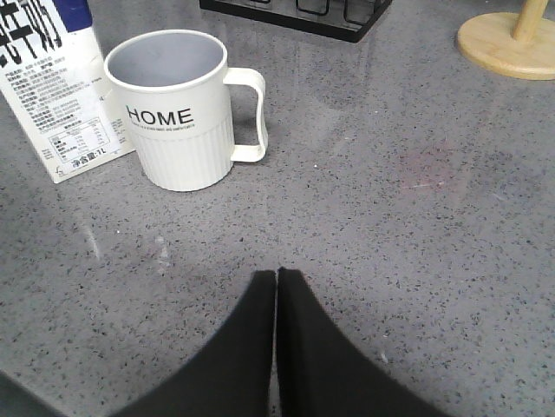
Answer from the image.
width (the cup at (170, 76)) = 10 cm.
depth at the cup at (170, 76) = 35 cm.
